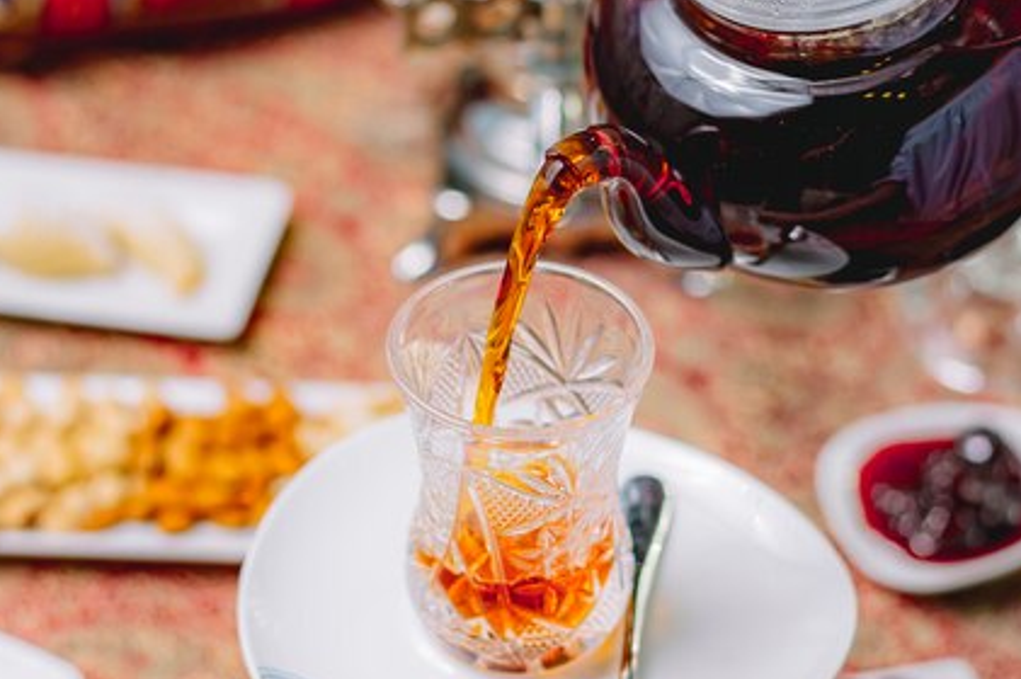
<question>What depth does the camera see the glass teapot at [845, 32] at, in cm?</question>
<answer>65.1 centimetres</answer>
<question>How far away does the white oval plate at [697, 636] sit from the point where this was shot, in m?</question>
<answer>0.744 metres</answer>
